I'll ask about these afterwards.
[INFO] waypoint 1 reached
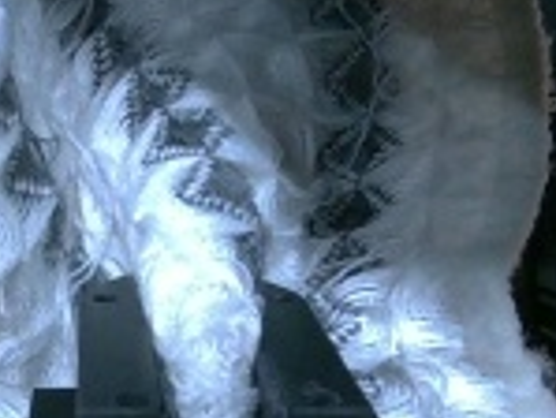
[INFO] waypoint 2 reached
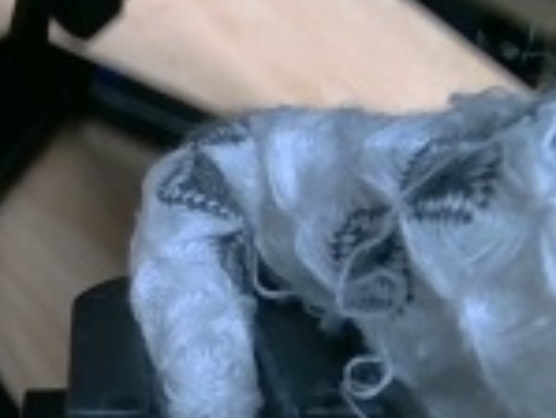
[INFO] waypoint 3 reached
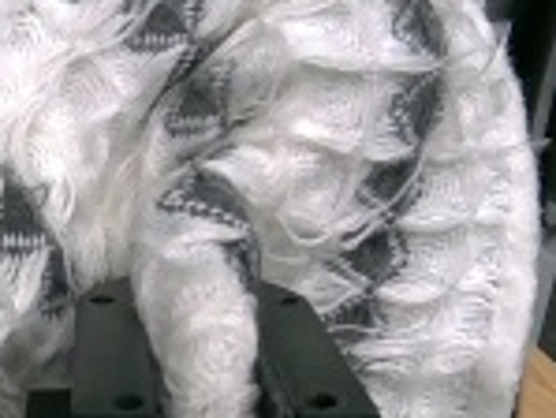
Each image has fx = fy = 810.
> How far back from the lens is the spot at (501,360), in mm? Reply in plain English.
The spot at (501,360) sits about 120 millimeters away.
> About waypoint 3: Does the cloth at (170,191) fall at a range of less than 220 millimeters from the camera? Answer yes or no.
yes
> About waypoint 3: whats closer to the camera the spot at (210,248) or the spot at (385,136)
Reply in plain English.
Pretty sure it's the spot at (210,248).
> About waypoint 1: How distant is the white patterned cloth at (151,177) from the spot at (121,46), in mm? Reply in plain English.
19 millimeters or so.
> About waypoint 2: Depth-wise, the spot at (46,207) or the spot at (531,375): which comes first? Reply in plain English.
The spot at (531,375), by the look of it.
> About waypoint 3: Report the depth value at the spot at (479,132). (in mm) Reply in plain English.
Its depth is about 134 millimeters.
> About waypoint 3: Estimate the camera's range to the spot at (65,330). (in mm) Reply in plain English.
That's 110 millimeters.
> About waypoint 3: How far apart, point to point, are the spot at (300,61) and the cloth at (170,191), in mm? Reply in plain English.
Just about 29 millimeters.
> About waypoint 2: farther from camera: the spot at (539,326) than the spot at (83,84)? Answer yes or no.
no
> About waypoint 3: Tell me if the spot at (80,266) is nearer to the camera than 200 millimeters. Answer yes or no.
yes
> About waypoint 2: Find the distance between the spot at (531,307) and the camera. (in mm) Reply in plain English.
The spot at (531,307) sits about 79 millimeters away.
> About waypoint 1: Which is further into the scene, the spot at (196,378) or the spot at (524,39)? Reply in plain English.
The spot at (524,39) is more distant.
